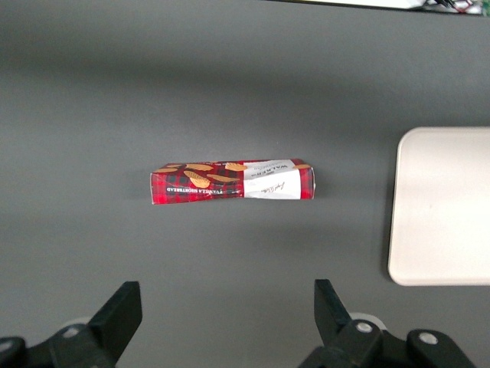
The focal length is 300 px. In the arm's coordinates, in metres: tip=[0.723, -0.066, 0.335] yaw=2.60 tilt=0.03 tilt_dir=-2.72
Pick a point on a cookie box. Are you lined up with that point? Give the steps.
Cookie box: pixel (231, 182)
Where the gripper would land: (234, 192)
Offset right in the picture: about -0.002 m
Offset up in the picture: about 0.029 m
Picture right, in the arm's axes = (cos(yaw), sin(yaw)) = (cos(2.60), sin(2.60)) = (-0.857, 0.516)
Picture up, in the arm's axes = (-sin(yaw), cos(yaw)) = (-0.516, -0.857)
Move = offset right * picture right + offset up * picture up = -0.002 * (-0.857, 0.516) + 0.029 * (-0.516, -0.857) = (-0.013, -0.026) m
Goal = tip + move = (0.723, -0.066) + (-0.013, -0.026) = (0.710, -0.092) m
Distance to move = sqrt((-0.013)^2 + (-0.026)^2) = 0.029 m
Lined up (within 0.02 m)? 0.029 >= 0.02, so no
